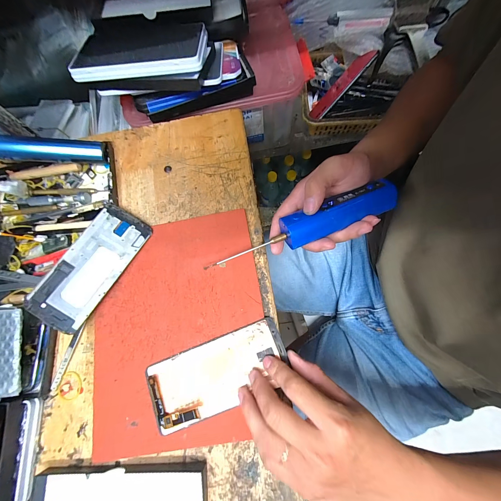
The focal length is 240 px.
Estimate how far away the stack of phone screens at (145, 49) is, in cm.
34.3
